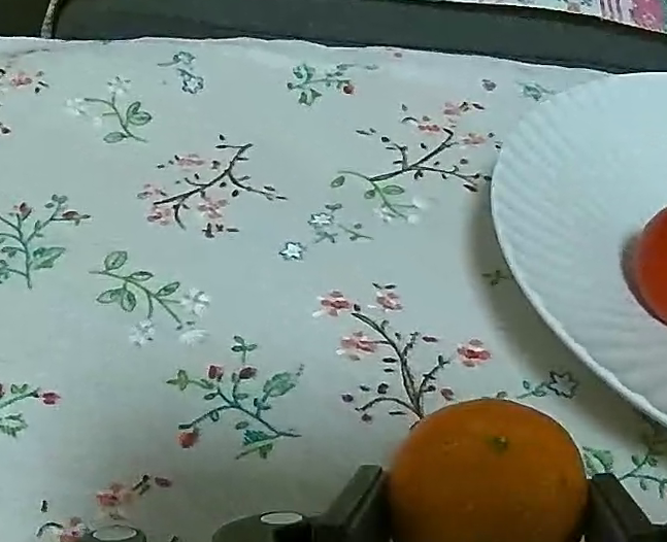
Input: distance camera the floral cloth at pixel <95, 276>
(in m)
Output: 0.257 metres
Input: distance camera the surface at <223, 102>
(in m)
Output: 0.324 metres
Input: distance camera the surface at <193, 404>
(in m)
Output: 0.220 metres
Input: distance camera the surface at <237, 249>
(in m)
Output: 0.269 metres
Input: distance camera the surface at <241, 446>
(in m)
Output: 0.210 metres
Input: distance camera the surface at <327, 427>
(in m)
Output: 0.214 metres
